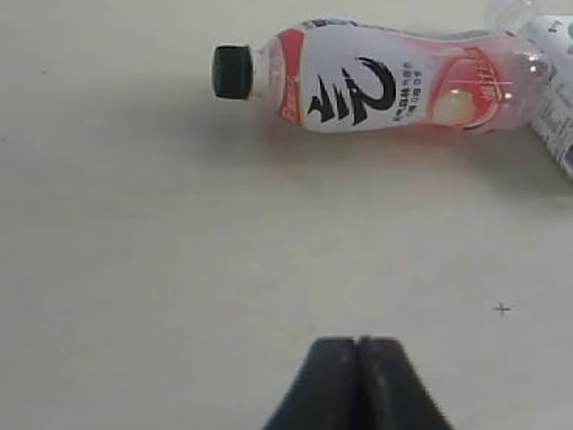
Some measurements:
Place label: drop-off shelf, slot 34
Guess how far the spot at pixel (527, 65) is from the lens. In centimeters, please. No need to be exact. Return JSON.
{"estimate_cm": 47}
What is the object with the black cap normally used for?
It is normally used for holding a drink.
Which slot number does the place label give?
The label gives slot 34.
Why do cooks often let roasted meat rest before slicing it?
Resting helps the meat keep its juices when it is cut.
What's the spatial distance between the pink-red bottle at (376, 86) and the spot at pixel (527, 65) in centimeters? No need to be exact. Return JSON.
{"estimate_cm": 11}
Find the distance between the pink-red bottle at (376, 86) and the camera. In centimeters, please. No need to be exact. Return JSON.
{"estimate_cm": 43}
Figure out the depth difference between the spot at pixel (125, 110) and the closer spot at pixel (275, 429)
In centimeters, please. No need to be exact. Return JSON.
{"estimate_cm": 37}
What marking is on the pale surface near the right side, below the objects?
There is a small dark cross, like a plus sign.
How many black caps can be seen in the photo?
There is one black cap.
